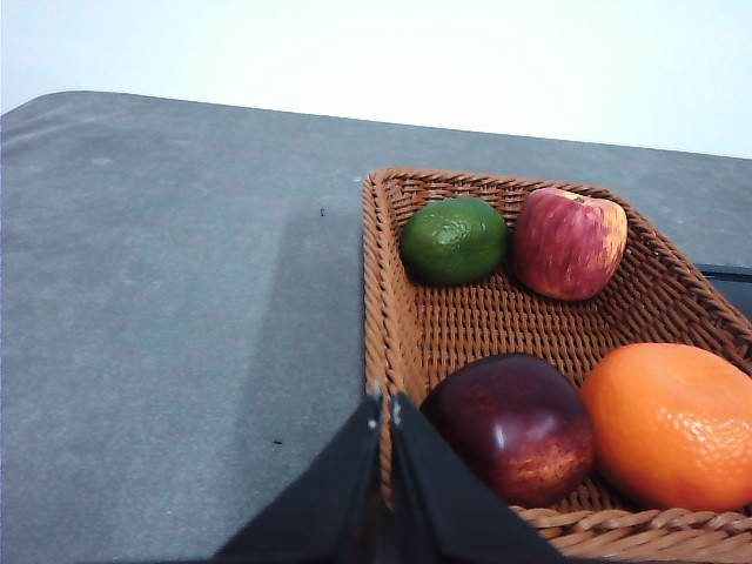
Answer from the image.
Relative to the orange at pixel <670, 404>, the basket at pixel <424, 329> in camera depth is farther.
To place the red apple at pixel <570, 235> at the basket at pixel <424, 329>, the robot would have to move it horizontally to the left in the image.
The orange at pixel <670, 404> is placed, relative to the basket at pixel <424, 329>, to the right in this shot.
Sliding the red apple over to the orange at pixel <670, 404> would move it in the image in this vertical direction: down.
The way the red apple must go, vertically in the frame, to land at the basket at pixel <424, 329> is down.
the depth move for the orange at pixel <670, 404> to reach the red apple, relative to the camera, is farther
